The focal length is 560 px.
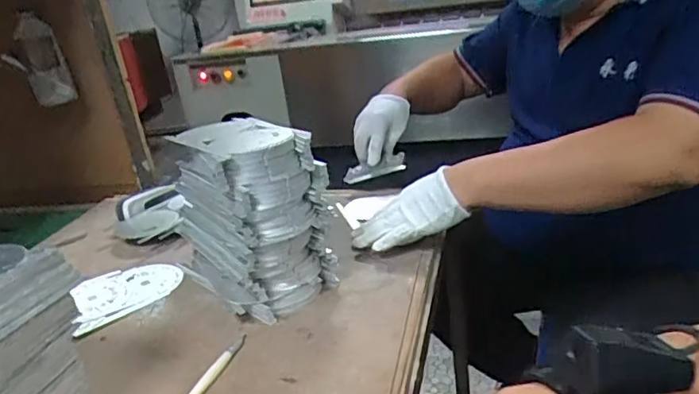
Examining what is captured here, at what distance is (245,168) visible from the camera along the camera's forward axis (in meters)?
0.59

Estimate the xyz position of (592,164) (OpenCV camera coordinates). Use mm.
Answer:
(277, -38, 634)

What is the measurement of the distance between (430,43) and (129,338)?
35.38 inches

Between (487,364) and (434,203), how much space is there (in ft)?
1.99

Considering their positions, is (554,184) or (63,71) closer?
(554,184)

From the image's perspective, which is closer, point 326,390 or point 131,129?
point 326,390

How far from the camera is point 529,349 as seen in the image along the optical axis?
1143 mm

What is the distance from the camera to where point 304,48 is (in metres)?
1.59

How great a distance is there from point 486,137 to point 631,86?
89.7 cm

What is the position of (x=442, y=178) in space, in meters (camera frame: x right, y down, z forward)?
(0.118, -0.024, 0.708)

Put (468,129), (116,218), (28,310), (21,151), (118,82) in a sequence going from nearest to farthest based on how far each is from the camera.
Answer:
(28,310) → (116,218) → (118,82) → (21,151) → (468,129)

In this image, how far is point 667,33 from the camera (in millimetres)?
664

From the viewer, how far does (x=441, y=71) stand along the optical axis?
102.9 centimetres

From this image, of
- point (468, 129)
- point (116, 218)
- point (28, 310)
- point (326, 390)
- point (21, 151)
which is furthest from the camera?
point (468, 129)

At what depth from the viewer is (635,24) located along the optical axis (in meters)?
0.64

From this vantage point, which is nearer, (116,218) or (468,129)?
(116,218)

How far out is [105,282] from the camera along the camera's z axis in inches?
29.32

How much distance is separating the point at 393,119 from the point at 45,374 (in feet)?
2.18

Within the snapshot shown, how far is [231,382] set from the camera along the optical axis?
0.54 m

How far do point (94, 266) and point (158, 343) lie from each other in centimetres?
26.7

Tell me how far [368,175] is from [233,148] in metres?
0.34

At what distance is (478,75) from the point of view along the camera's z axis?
1.09 metres

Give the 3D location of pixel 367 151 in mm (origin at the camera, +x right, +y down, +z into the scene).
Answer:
(30, -77, 940)
